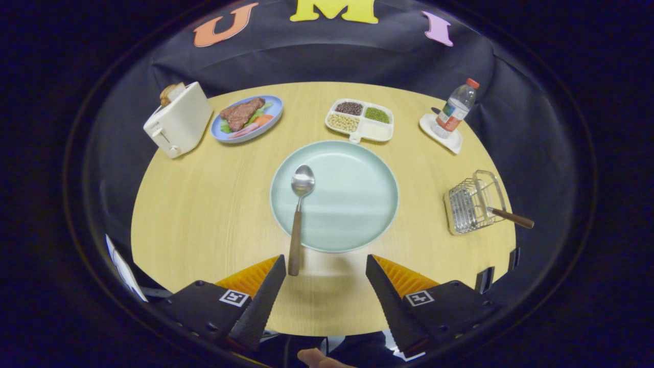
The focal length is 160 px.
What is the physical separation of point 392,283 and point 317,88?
1.984 ft

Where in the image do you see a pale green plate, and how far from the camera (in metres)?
[352,204], 0.262 metres

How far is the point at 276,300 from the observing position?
0.18 m

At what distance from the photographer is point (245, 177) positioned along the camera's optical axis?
284 millimetres

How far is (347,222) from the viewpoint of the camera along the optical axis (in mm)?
247

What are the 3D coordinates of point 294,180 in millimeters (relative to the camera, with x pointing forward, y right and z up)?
(268, -62, 13)

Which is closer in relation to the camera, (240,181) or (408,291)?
(408,291)

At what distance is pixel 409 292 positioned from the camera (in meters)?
0.07

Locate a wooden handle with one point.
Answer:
(513,218)

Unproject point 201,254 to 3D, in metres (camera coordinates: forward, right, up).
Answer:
(0.203, -0.239, -0.140)

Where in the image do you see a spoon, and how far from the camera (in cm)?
(298, 214), 22.4 cm

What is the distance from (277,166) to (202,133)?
0.874ft

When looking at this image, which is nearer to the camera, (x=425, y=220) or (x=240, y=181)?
(x=425, y=220)

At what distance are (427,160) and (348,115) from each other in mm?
219

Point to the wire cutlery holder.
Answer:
[472,203]

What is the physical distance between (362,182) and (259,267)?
22.1cm

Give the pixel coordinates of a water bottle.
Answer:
(456, 107)

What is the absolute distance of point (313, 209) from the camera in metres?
0.26

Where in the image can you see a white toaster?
(179, 120)

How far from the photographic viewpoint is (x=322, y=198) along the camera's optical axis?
266 millimetres

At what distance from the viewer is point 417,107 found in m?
0.43

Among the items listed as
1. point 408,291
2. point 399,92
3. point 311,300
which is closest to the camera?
point 408,291

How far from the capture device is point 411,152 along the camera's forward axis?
32.8cm
